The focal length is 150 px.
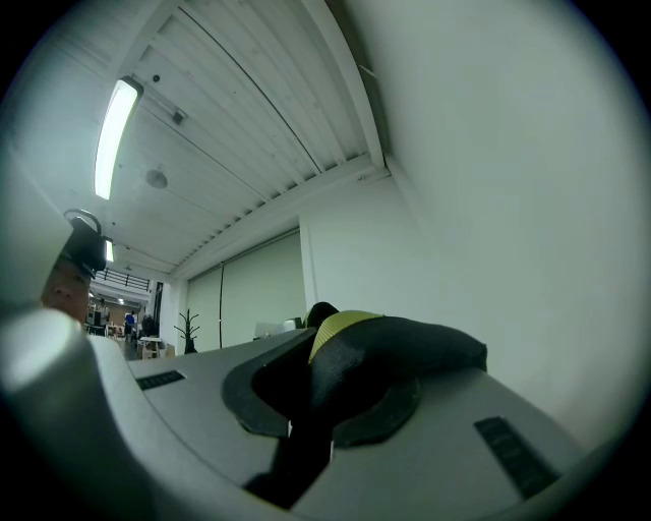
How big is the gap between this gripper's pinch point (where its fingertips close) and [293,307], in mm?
1684

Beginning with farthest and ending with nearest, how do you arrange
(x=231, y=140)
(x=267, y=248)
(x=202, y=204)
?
(x=267, y=248) → (x=202, y=204) → (x=231, y=140)

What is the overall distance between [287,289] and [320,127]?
5.752 ft

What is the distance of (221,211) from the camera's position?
1.68 metres

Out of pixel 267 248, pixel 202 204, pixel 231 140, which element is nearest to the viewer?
pixel 231 140

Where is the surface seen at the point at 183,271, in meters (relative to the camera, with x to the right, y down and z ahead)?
(-2.641, 0.251, 2.238)

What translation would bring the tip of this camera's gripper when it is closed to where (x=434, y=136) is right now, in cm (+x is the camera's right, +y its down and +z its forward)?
(56.7, -67.7, 46.5)

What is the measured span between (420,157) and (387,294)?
3.442ft

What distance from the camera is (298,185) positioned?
1737 millimetres

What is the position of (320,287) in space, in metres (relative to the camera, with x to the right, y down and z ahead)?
(-0.051, 0.281, 1.431)

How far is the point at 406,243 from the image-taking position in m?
1.23

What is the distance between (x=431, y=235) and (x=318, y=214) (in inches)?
44.99

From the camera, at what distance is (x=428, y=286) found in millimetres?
1027

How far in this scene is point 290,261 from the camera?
1.90 metres

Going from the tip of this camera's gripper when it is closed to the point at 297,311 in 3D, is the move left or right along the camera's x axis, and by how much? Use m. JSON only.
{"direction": "left", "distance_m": 0.310}

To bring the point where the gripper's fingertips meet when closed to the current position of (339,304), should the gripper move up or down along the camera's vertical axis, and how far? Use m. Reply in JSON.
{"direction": "down", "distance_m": 0.356}

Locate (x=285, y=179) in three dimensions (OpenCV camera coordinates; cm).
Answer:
(-46.2, -88.0, 159.4)

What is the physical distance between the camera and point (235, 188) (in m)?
1.48

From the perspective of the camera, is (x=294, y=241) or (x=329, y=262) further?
(x=294, y=241)

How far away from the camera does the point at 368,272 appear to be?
1296mm

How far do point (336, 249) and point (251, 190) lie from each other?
3.877 feet

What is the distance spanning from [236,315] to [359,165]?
249.9 cm

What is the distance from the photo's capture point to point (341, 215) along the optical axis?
5.199 ft

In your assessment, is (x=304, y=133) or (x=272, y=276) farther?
(x=272, y=276)

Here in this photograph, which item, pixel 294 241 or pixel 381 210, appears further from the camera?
pixel 294 241

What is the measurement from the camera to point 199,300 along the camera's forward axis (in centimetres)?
227.0

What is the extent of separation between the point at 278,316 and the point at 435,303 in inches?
62.92
